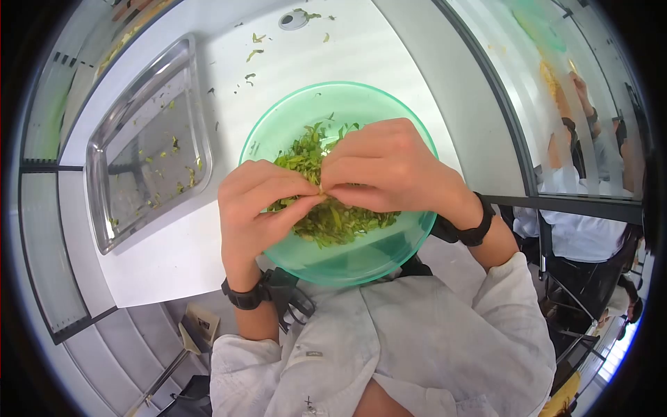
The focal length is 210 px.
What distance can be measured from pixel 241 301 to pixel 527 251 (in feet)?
3.135

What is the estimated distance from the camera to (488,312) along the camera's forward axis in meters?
0.206

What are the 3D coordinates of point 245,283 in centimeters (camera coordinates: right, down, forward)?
(-10.9, 9.7, 22.9)

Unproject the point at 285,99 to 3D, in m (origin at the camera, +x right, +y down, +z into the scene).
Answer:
(-0.057, -0.119, 0.219)

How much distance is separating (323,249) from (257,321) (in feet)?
0.523

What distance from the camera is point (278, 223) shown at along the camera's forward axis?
191 mm

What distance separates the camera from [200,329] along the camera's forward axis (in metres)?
1.130

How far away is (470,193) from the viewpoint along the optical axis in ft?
0.674

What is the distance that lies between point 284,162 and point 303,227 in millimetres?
90

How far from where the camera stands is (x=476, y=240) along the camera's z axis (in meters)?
0.220

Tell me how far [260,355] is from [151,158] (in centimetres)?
41.6

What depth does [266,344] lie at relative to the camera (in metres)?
0.277

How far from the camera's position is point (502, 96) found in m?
0.151

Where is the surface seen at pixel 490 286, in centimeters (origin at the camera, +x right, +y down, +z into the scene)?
(22.5, 11.9, 22.9)

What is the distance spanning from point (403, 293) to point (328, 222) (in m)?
0.174

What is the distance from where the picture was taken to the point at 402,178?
145mm

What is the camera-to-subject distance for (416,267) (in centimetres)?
46.7
